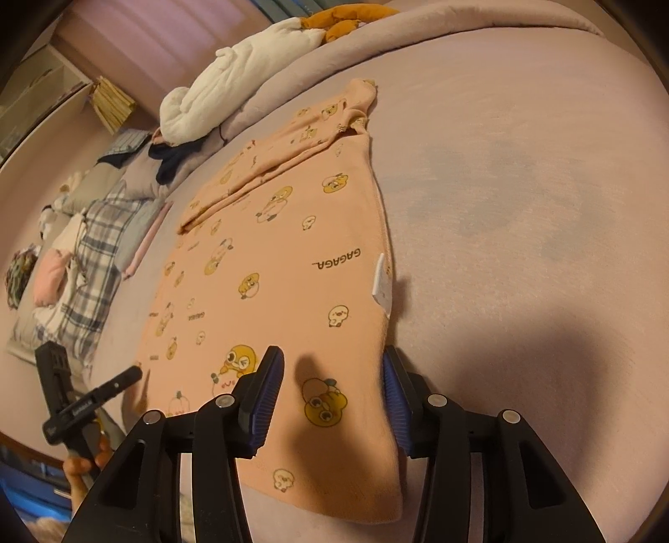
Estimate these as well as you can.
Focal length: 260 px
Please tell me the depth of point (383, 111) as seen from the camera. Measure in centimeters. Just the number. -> 21.1
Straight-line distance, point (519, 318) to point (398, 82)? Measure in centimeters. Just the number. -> 30.7
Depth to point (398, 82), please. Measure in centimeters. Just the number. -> 23.6
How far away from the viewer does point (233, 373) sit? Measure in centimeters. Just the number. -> 14.7
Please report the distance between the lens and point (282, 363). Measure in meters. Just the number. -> 0.108
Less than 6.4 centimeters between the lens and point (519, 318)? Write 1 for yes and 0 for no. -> 0
